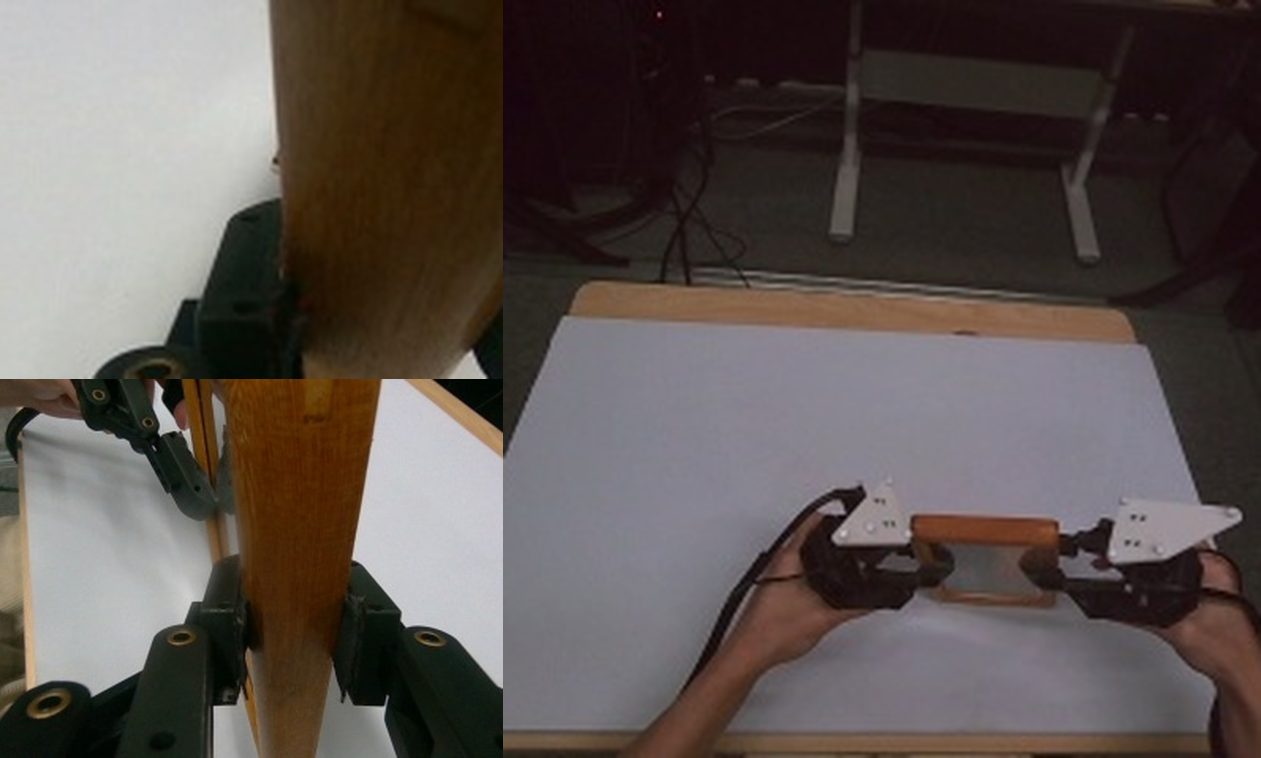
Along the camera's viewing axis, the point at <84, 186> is 10.0 inches out.
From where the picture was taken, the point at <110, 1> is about 13.1 inches away.
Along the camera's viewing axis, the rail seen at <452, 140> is 2.0 inches out.
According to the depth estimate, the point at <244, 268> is 3.4 inches from the camera.
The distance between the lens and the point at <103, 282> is 8.9 inches.
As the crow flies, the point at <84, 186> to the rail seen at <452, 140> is 8.5 inches.
